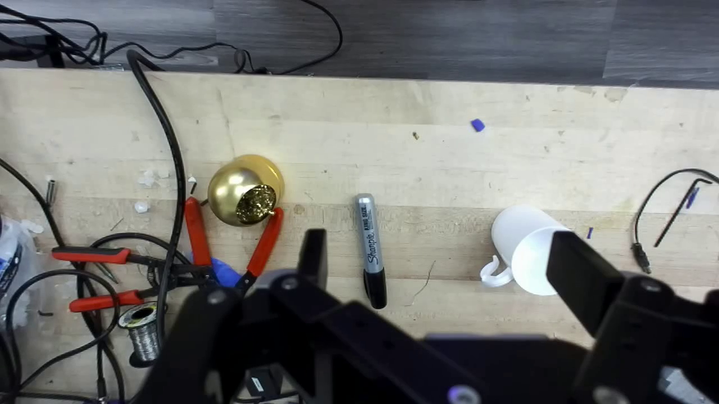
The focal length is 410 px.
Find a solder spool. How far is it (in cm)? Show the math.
Pixel: (143, 331)
Opposite edges: (137, 306), (140, 366)
Size in pixels = √((140 - 137)² + (366 - 306)²) = 60 px
Actual size ≈ 7.0 cm
Distance = focal length · actual size / size in pixels = 410 · 7.0 / 60 = 47.8 cm
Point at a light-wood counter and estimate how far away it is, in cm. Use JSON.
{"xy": [393, 151], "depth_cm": 44.4}
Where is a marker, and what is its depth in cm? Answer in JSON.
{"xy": [371, 242], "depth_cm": 45.6}
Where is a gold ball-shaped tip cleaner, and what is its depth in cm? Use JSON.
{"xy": [239, 188], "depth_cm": 39.1}
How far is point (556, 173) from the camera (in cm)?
45.2
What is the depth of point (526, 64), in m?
1.227
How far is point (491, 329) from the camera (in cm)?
51.7
